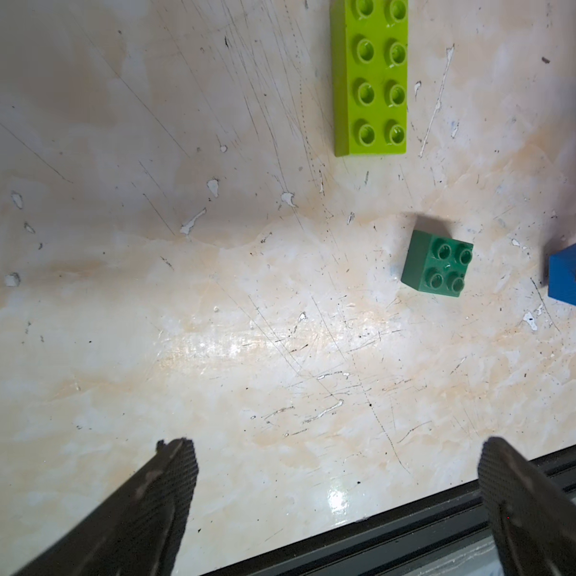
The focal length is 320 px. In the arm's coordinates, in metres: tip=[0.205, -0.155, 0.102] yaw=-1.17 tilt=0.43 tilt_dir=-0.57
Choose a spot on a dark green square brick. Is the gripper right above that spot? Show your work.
Dark green square brick: pixel (437, 264)
Going straight down, the gripper lands at: (274, 335)
Gap right in the picture ~ 0.092 m
Gap up in the picture ~ 0.034 m
Picture right, in the arm's axes = (cos(yaw), sin(yaw)) = (cos(-1.17), sin(-1.17)) = (0.390, -0.921)
Picture up, in the arm's axes = (-sin(yaw), cos(yaw)) = (0.921, 0.390)
Move = gap right * picture right + gap up * picture up = 0.092 * (0.390, -0.921) + 0.034 * (0.921, 0.390) = (0.067, -0.071) m
Target = tip + move = (0.205, -0.155) + (0.067, -0.071) = (0.272, -0.226) m
Length of the move = sqrt(0.067**2 + (-0.071)**2) = 0.098 m
Lined up (within 0.02 m)? 0.098 >= 0.02, so no
